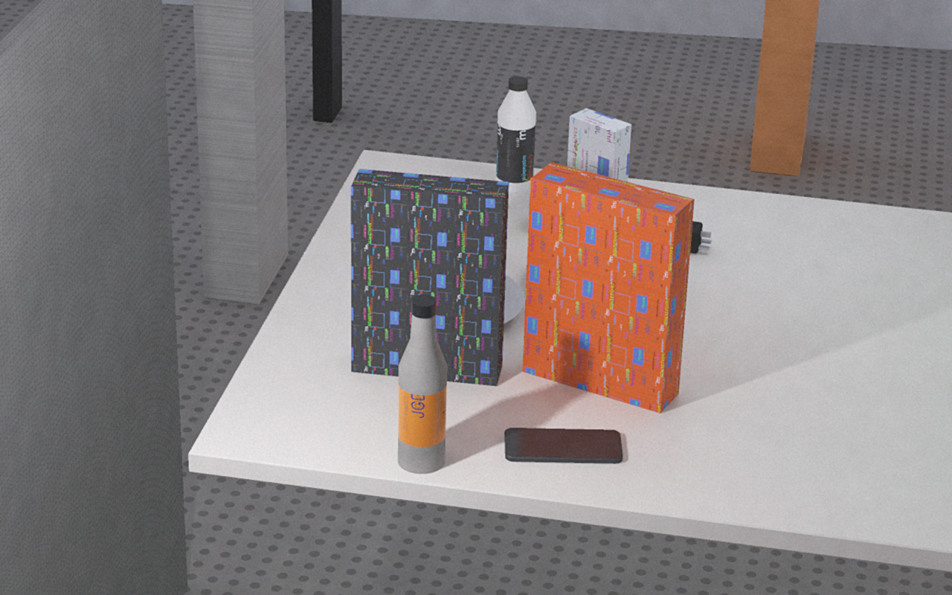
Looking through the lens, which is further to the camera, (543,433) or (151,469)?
(151,469)

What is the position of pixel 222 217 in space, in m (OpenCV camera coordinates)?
(-0.567, -0.179, 5.003)

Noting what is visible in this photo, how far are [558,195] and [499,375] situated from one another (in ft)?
0.916

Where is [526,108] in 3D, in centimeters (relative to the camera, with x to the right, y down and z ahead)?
(7.9, -29.1, 345.3)

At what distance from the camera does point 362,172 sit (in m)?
2.910

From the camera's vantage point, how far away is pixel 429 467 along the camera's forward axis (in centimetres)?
279.1

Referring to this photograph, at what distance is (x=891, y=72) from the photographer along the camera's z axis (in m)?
6.396

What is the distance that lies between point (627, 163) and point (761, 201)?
26.8 centimetres

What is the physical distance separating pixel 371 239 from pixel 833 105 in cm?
348.5

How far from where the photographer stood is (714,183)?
225.23 inches

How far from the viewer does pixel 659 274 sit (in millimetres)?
2845

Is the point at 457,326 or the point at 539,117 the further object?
the point at 539,117

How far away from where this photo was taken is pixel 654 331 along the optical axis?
2.884 meters

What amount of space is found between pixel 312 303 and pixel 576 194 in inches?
19.70

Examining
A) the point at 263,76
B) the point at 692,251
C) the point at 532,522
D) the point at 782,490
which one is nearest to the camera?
the point at 782,490

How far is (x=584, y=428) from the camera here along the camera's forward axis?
289.9 centimetres

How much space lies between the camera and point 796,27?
5577mm
